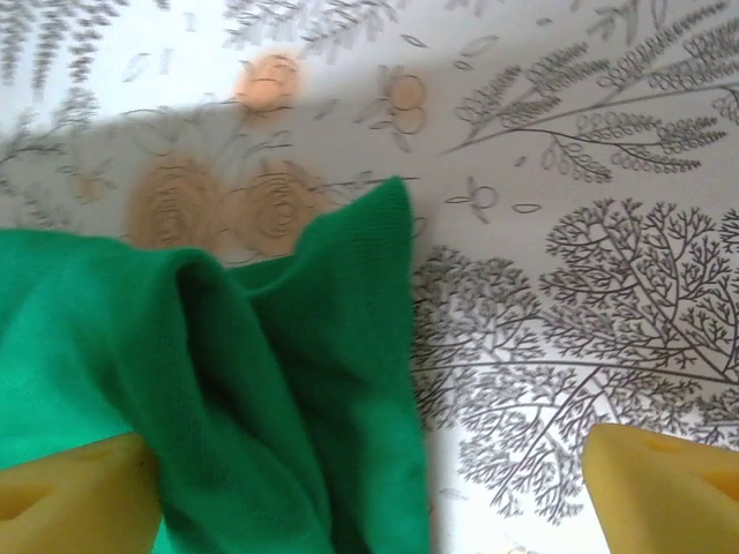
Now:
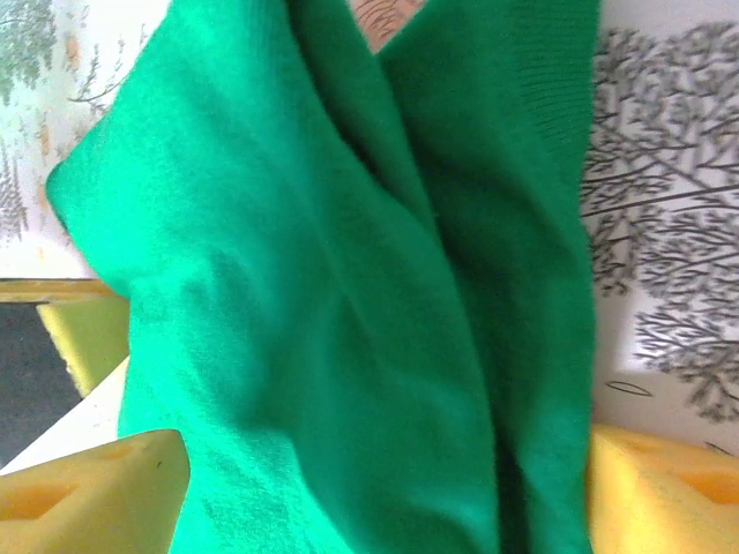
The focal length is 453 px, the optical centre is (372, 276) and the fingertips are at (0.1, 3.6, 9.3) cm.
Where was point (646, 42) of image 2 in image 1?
[465, 259]
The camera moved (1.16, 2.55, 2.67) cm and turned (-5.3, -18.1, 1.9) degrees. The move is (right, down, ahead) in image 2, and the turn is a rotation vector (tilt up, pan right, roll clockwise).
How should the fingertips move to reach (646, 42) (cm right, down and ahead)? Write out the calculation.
Same point in image 1: (465, 259)
Lens distortion: small
Corrected for the turn = (465, 259) rotated by (5.3, 18.1, -1.9) degrees = (631, 205)
Disparity in y = 205 - 42 = 163 px
Pixels from centre = 205 - 276 = -71 px
Depth = (focal length * move down - pixels from centre * move ahead) / disparity = (453 * 2.55 - (-71) * 2.67) / 163 = (1155.15 - (-189.57)) / 163 = 1344.72 / 163 = 8.2 cm
Right of the camera: about 5.1 cm
Down from the camera: about -4.4 cm
Offset = (right, down, depth) - fingertips = (5.1, -4.4, 8.2) - (0.1, 3.6, 9.3) = (5.0, -8.0, -1.1) cm
If I closed now, would that point be between the fingertips? no
